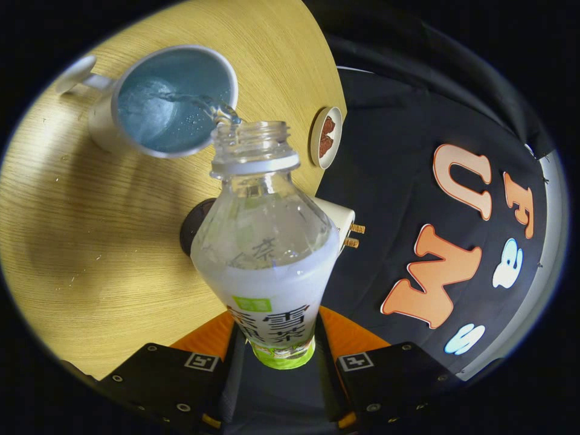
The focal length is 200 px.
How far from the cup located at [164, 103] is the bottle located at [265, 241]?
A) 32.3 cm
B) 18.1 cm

B

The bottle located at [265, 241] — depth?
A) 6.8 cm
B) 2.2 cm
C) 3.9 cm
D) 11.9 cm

A

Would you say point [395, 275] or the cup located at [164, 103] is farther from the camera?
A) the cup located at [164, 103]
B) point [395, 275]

B

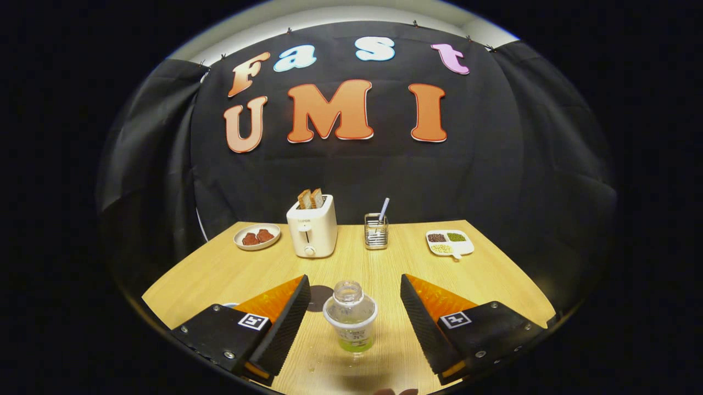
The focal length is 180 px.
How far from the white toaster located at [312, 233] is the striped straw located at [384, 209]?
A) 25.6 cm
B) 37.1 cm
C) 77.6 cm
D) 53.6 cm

A

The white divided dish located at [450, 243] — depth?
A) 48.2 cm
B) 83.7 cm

A

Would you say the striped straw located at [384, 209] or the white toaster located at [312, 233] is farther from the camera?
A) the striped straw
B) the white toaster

A

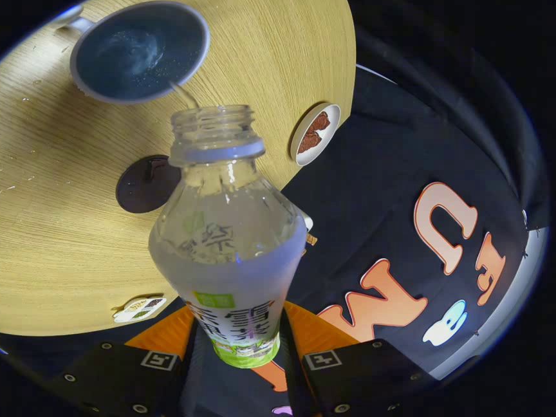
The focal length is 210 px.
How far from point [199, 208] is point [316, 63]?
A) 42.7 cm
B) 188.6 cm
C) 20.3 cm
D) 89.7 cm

A

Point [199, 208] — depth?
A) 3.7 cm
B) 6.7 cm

B

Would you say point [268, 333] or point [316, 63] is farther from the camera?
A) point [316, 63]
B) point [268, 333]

A

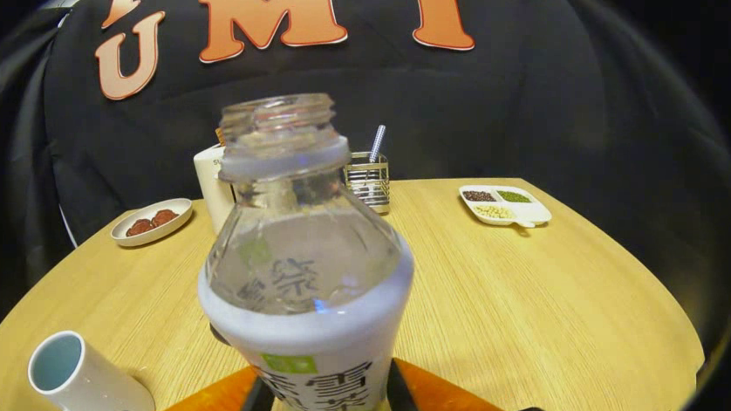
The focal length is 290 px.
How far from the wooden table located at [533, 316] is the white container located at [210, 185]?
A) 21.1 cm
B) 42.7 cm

B

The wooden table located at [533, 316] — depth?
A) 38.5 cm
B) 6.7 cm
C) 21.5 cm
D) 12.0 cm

C

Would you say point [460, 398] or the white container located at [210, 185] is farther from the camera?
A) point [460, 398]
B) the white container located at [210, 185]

B

